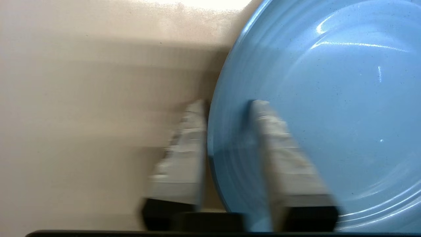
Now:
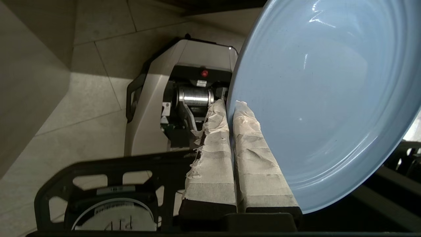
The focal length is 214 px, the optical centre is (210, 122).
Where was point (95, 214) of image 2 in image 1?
out of view
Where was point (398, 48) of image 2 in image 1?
out of view
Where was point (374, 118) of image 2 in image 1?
out of view
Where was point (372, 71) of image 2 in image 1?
out of view
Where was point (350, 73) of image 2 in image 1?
out of view
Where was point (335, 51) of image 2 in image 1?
out of view
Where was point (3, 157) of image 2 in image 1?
out of view
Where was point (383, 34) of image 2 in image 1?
out of view
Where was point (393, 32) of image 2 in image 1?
out of view
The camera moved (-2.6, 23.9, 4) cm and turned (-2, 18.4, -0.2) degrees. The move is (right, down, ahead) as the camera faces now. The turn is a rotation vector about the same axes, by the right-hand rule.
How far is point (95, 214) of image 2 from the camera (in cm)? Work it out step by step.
In image 1: out of view, so can't triangulate
Estimated depth ~ 21.1 cm
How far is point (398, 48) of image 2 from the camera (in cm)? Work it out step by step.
In image 1: out of view, so can't triangulate
Estimated depth ~ 17.1 cm
